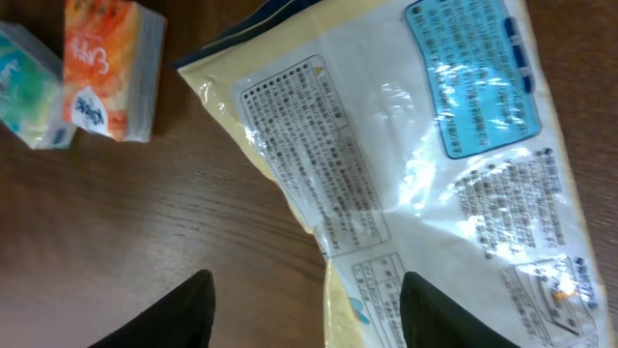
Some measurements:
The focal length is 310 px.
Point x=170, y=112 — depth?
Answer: 19.6 centimeters
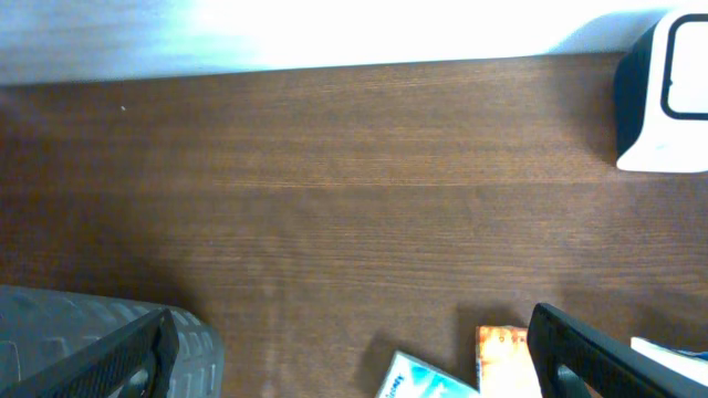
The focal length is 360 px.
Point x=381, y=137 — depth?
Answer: 39.7 centimeters
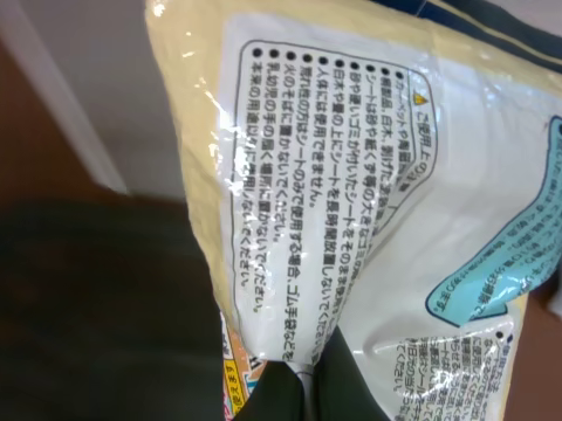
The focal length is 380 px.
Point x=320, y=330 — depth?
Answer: 8.0 centimeters
